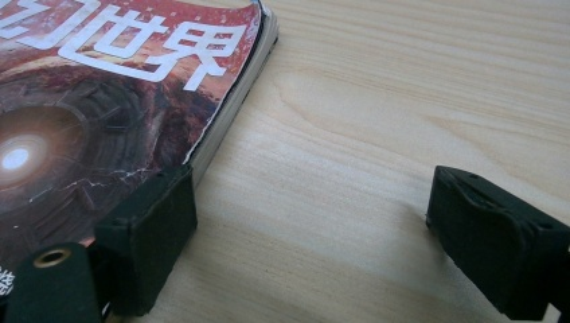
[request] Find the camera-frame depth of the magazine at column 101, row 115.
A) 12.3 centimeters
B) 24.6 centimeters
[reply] A)
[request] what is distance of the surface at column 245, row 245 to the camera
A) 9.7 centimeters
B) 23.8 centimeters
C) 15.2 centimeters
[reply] A)
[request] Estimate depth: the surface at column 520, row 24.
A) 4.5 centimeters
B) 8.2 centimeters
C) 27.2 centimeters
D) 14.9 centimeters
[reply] D)
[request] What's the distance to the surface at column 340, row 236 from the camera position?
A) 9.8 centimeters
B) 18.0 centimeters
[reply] A)
